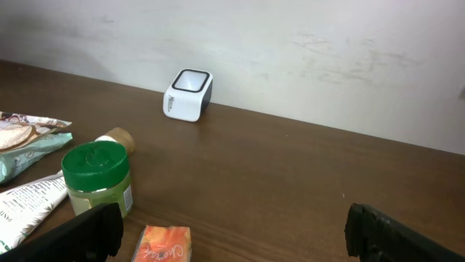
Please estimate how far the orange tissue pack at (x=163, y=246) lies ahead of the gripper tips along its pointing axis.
9.7 centimeters ahead.
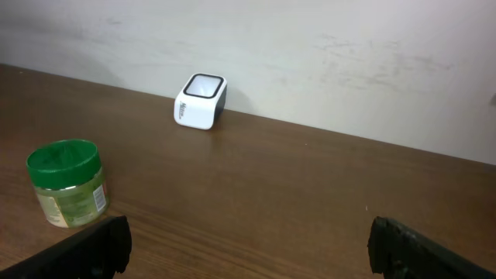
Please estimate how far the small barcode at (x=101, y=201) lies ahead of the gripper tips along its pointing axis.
17.1 centimeters ahead.
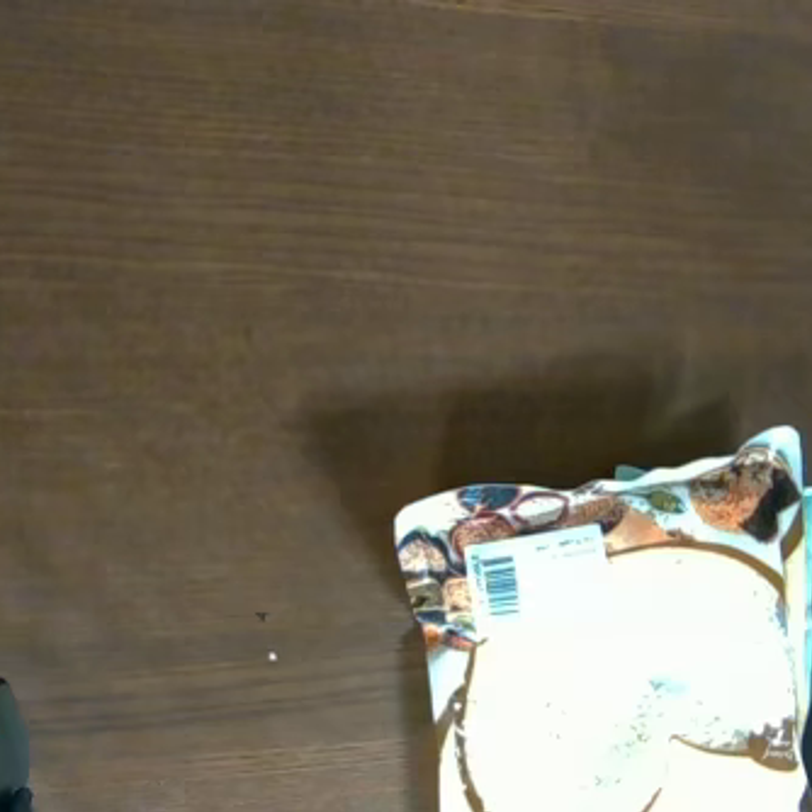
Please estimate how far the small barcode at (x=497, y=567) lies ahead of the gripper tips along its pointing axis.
16.0 centimeters ahead.
